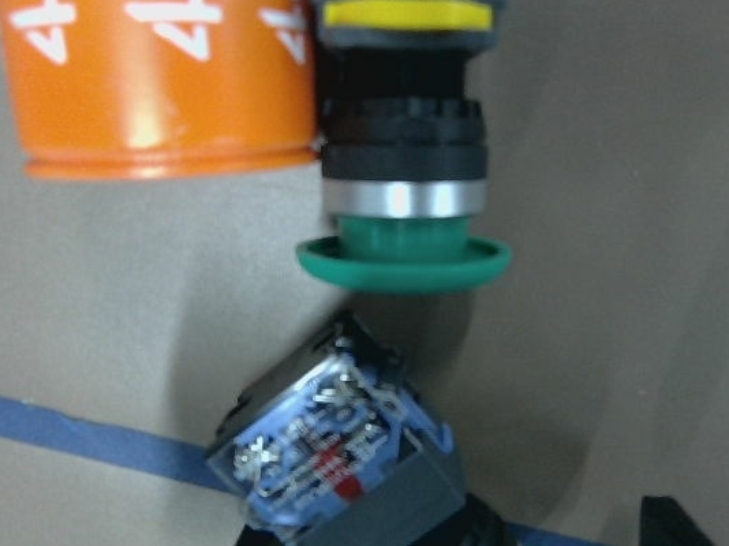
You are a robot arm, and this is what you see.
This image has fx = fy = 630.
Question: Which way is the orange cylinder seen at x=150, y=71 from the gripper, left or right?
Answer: Should be left.

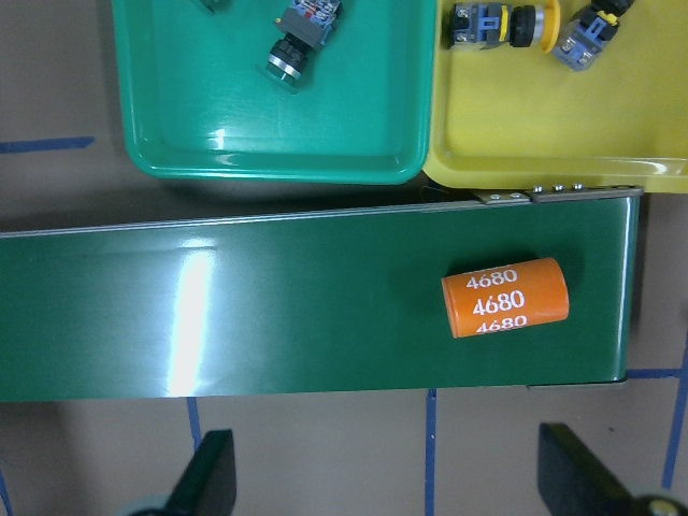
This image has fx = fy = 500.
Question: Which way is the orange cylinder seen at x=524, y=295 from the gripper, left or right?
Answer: Should be right.

